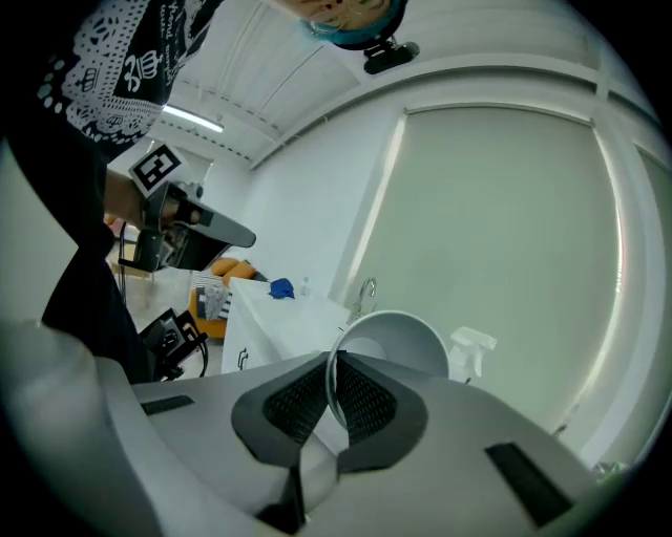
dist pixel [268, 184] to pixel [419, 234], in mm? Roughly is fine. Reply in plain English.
The distance is about 2400 millimetres.
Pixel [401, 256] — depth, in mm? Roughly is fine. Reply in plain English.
878 millimetres or so.
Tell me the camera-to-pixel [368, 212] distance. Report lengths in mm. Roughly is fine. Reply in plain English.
960 millimetres.
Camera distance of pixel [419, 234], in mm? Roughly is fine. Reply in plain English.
About 821 millimetres from the camera.
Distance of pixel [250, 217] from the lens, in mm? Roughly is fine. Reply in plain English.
Roughly 2488 millimetres.
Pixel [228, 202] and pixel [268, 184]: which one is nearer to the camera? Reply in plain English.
pixel [268, 184]
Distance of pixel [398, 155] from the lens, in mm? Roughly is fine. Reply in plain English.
Roughly 957 millimetres.
